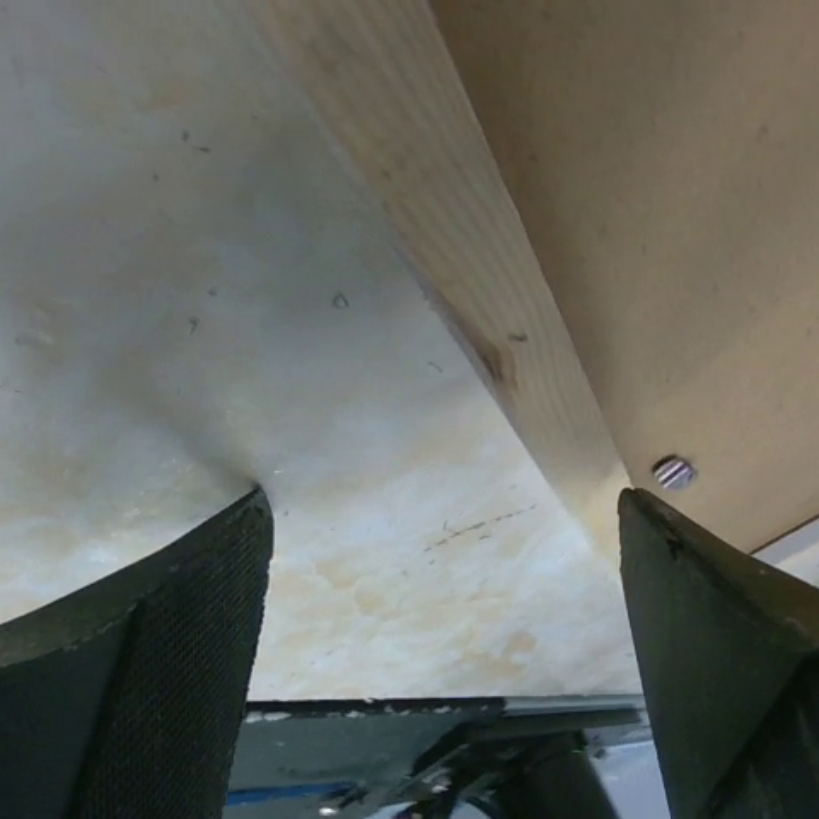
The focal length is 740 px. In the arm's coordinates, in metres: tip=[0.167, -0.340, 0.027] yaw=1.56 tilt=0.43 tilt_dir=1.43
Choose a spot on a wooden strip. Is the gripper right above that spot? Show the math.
Wooden strip: pixel (359, 50)
Where the gripper would land: (415, 449)
Gap right in the image ≈ -0.008 m
Gap up in the image ≈ 0.093 m
Image right, in the arm's axes = (cos(yaw), sin(yaw)) = (cos(1.56), sin(1.56)) = (0.011, 1.000)
Image up, in the arm's axes = (-sin(yaw), cos(yaw)) = (-1.000, 0.011)
Move = gap right × image right + gap up × image up = -0.008 × (0.011, 1.000) + 0.093 × (-1.000, 0.011) = (-0.093, -0.007) m
Target = tip + move = (0.167, -0.340) + (-0.093, -0.007) = (0.074, -0.347) m
Length of the move = √((-0.093)² + (-0.007)²) = 0.093 m
Lined up (within 0.02 m)? 0.093 ≥ 0.02, so no
